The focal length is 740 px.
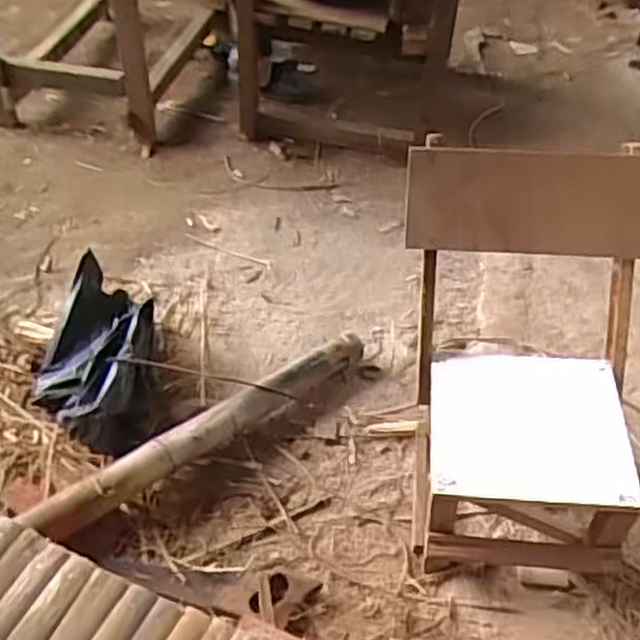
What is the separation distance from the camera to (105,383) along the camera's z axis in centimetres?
128.6

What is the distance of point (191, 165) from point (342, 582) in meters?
1.18

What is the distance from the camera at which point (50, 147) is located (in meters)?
1.98

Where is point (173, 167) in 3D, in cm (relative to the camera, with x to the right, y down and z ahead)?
(-37.3, -38.8, 188.4)

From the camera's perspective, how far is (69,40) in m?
2.31

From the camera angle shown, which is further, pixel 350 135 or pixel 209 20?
pixel 209 20

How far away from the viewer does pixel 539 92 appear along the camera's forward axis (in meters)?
2.16

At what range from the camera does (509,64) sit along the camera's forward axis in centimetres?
226.0

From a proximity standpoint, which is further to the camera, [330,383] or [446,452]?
[330,383]

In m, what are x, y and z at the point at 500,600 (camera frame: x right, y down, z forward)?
(0.276, 0.430, 1.117)

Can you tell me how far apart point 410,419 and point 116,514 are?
54.1 cm

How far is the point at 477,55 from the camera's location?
238.8 cm

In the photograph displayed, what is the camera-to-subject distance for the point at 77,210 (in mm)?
1758

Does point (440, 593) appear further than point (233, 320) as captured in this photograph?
No

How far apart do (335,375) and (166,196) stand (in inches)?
27.75

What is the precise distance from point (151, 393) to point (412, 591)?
1.845 feet

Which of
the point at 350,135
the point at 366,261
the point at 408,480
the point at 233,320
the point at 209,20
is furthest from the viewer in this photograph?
the point at 209,20

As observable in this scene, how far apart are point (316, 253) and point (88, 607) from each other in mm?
1165

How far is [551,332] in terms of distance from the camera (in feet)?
4.97

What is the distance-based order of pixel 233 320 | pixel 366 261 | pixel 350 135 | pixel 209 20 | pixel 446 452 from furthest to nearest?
1. pixel 209 20
2. pixel 350 135
3. pixel 366 261
4. pixel 233 320
5. pixel 446 452

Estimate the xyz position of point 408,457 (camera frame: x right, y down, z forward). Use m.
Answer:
(0.157, 0.245, 1.302)

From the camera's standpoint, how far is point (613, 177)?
1.10m

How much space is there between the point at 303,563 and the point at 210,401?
0.35m
